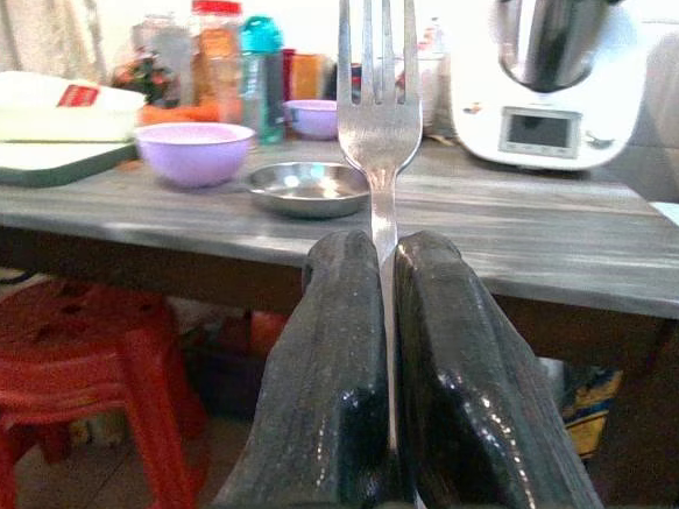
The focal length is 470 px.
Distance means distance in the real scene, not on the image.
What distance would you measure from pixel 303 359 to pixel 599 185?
0.76 meters

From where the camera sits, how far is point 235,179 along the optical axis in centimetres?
61.7

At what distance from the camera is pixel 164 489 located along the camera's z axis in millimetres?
825

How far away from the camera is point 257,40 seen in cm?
77.4

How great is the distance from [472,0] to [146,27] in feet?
2.28

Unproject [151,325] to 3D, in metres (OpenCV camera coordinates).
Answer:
(-0.312, 0.118, 0.793)

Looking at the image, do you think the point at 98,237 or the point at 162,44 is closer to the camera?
the point at 98,237

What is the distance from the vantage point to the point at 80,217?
48.2 centimetres

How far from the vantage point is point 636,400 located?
1.492 feet

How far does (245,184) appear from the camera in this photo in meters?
0.60

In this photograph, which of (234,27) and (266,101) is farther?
(234,27)

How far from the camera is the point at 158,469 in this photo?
81.0 centimetres

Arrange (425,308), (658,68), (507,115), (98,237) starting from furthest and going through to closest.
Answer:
(658,68) > (507,115) > (98,237) > (425,308)

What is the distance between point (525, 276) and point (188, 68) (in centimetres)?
88.8

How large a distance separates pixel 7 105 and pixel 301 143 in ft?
1.45

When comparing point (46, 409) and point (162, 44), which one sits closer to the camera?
point (46, 409)

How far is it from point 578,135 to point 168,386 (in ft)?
2.56

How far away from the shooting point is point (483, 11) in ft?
2.62

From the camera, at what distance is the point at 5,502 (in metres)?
0.78

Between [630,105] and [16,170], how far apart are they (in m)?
0.85

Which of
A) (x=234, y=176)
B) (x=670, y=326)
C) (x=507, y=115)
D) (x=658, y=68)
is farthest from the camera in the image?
(x=658, y=68)

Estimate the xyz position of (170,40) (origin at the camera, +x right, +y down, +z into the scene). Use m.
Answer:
(-0.365, -0.464, 1.012)

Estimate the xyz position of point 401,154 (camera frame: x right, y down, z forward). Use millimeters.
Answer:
(15, -25, 117)
